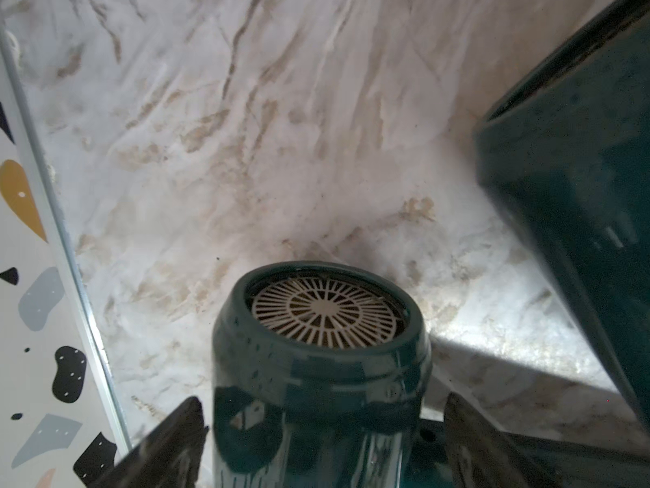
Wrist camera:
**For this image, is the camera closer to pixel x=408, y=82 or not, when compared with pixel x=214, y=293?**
yes

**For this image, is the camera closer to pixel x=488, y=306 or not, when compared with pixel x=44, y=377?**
yes

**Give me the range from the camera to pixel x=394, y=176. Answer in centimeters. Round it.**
11 cm

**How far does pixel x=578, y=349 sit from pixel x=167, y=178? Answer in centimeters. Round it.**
20 cm

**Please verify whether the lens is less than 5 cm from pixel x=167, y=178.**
no

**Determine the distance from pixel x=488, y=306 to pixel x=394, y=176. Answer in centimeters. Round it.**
7 cm

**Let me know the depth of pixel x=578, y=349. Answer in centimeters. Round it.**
12 cm

